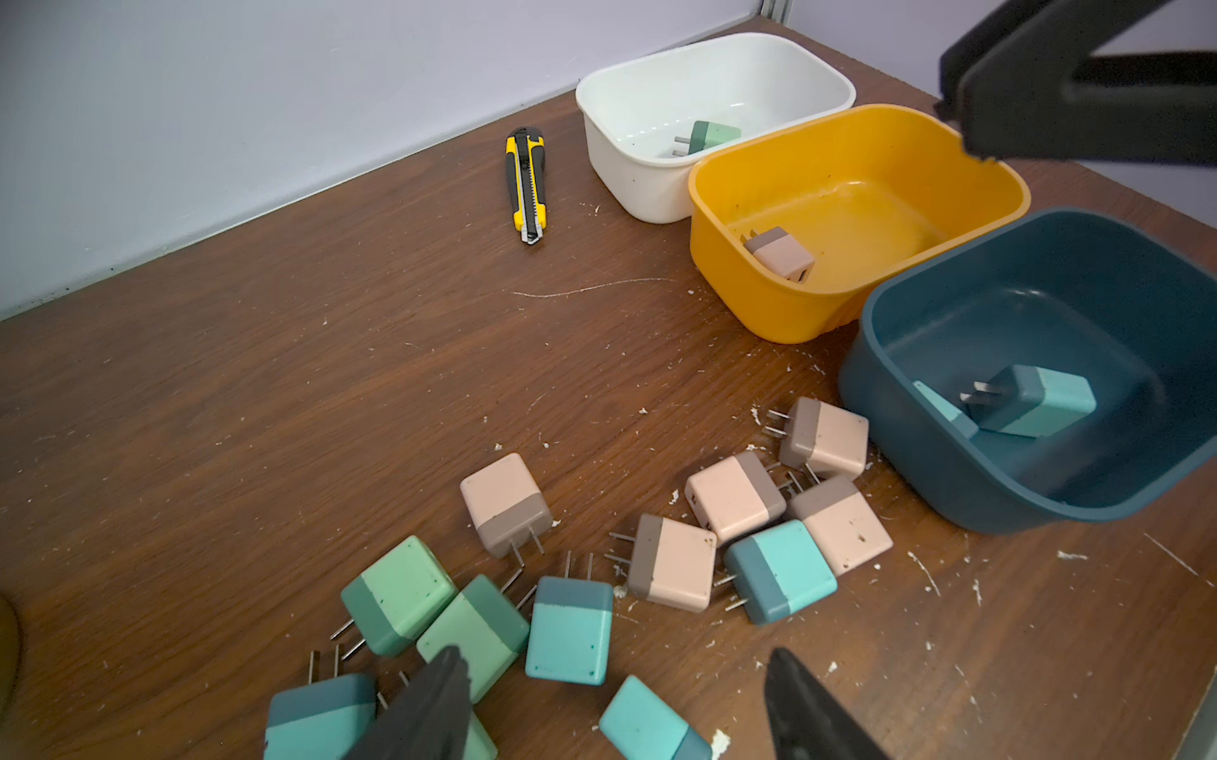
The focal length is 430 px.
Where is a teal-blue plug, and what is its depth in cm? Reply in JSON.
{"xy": [1033, 399], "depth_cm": 25.9}
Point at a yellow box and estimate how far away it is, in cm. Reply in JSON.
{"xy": [868, 180], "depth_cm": 42.2}
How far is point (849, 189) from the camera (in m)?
0.425
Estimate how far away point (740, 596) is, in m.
0.241
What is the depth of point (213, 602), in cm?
24.8
